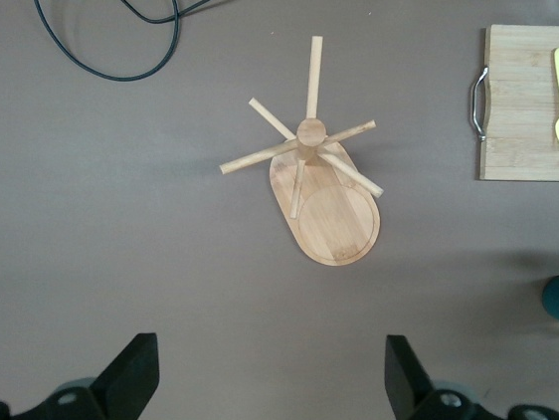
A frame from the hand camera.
Where along the depth axis is the spot at pixel (164, 411), counting from the camera?
Depth: 641 millimeters.
At which pixel can you see the rack, and how far away, in mm?
(311, 139), 322 millimeters
Give the depth of the spot at pixel (434, 211) relative to the camera.
613 millimeters.
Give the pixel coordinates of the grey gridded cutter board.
I can't spot any grey gridded cutter board.
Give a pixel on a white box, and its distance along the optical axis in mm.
The camera can't see the white box from here.
